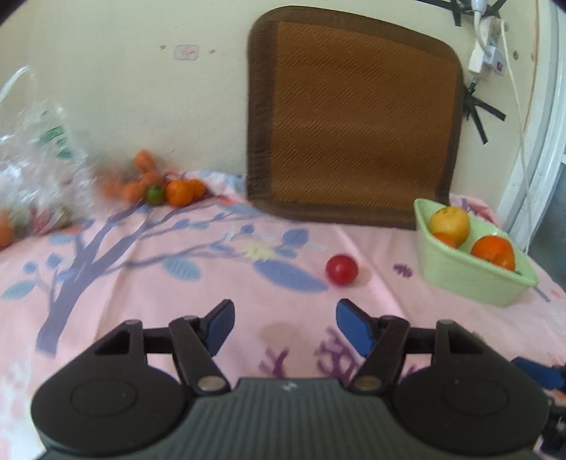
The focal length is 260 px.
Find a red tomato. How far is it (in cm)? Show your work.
Pixel: (341, 270)
Opposite edges: (325, 270), (358, 270)
Apparent span = 358 − 325 = 33 px
True span ≈ 3.1 cm
Depth = focal length × true span / apparent span = 260 × 3.1 / 33 = 24.4 cm
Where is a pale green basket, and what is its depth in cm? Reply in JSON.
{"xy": [460, 272], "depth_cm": 23.3}
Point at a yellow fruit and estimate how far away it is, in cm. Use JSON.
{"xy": [450, 220], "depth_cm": 31.1}
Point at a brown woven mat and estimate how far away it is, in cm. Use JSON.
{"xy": [354, 124], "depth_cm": 37.2}
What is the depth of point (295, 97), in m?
0.344
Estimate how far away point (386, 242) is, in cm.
32.7
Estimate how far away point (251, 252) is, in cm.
26.3
